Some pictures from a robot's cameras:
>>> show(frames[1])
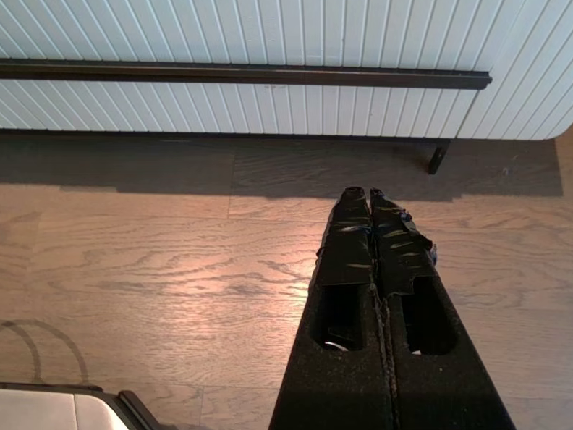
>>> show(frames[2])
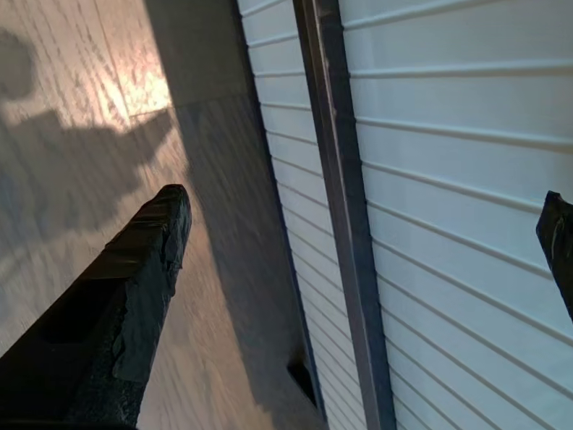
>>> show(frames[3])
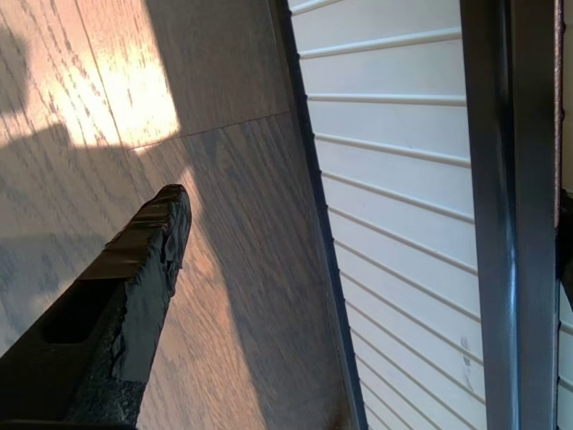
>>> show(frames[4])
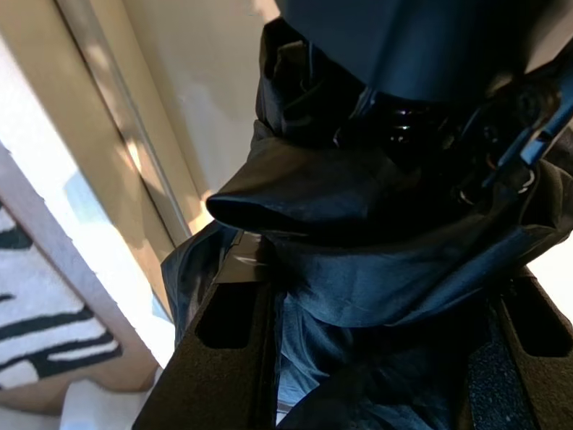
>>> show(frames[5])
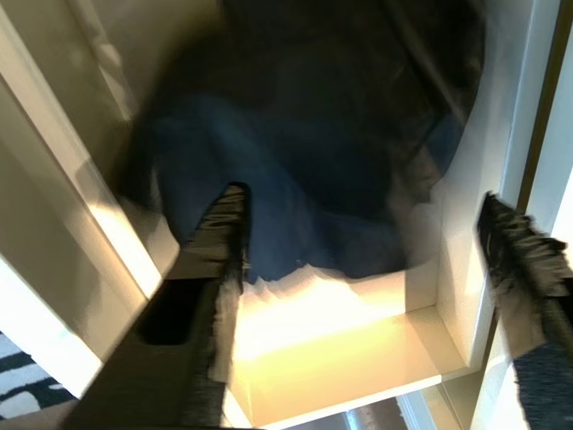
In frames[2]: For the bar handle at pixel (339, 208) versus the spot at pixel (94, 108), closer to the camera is the bar handle at pixel (339, 208).
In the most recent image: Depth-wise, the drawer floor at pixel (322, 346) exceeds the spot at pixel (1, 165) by 25.0 cm.
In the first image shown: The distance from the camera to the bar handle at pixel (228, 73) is 54.5 cm.
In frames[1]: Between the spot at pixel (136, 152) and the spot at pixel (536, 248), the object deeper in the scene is the spot at pixel (136, 152).
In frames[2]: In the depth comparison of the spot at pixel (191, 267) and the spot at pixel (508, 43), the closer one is the spot at pixel (508, 43).
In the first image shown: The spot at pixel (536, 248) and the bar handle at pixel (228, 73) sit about 52.7 cm from each other.
